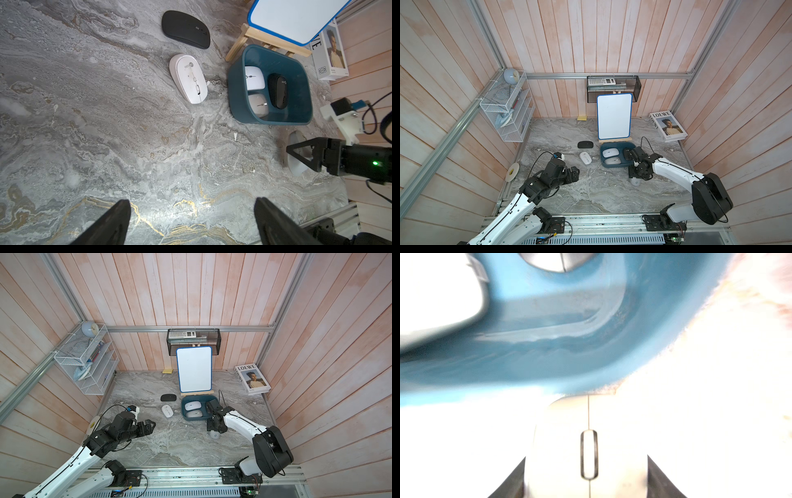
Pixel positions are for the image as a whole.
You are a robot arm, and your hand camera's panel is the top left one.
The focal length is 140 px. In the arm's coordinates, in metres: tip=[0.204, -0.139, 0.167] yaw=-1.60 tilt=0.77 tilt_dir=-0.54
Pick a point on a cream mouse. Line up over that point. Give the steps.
Cream mouse: pixel (259, 104)
Where the gripper would land: (153, 172)
Error right in the picture ≈ 0.235 m
Error up in the picture ≈ 0.135 m
Picture right, in the arm's axes = (cos(yaw), sin(yaw)) = (cos(-1.60), sin(-1.60)) = (-0.029, -1.000)
Picture up, in the arm's axes = (-sin(yaw), cos(yaw)) = (1.000, -0.029)
Move = error right * picture right + error up * picture up = 0.235 * (-0.029, -1.000) + 0.135 * (1.000, -0.029) = (0.128, -0.239) m
New position = tip + move = (0.204, -0.139) + (0.128, -0.239) = (0.332, -0.378) m
Distance to move = sqrt(0.128^2 + (-0.239)^2) = 0.271 m
Lined up before the move (within 0.02 m)? 0.271 >= 0.02, so no
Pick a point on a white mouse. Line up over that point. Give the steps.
White mouse: pixel (254, 78)
Where the gripper would land: (153, 172)
Error right in the picture ≈ 0.223 m
Error up in the picture ≈ 0.195 m
Picture right, in the arm's axes = (cos(yaw), sin(yaw)) = (cos(-1.60), sin(-1.60)) = (-0.029, -1.000)
Picture up, in the arm's axes = (-sin(yaw), cos(yaw)) = (1.000, -0.029)
Move = error right * picture right + error up * picture up = 0.223 * (-0.029, -1.000) + 0.195 * (1.000, -0.029) = (0.189, -0.229) m
New position = tip + move = (0.204, -0.139) + (0.189, -0.229) = (0.393, -0.368) m
Distance to move = sqrt(0.189^2 + (-0.229)^2) = 0.297 m
Lined up before the move (within 0.02 m)? 0.297 >= 0.02, so no
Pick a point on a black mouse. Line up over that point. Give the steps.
Black mouse: pixel (278, 91)
Where the gripper would land: (153, 172)
Error right in the picture ≈ 0.317 m
Error up in the picture ≈ 0.182 m
Picture right, in the arm's axes = (cos(yaw), sin(yaw)) = (cos(-1.60), sin(-1.60)) = (-0.029, -1.000)
Picture up, in the arm's axes = (-sin(yaw), cos(yaw)) = (1.000, -0.029)
Move = error right * picture right + error up * picture up = 0.317 * (-0.029, -1.000) + 0.182 * (1.000, -0.029) = (0.173, -0.322) m
New position = tip + move = (0.204, -0.139) + (0.173, -0.322) = (0.377, -0.461) m
Distance to move = sqrt(0.173^2 + (-0.322)^2) = 0.366 m
Lined up before the move (within 0.02 m)? 0.366 >= 0.02, so no
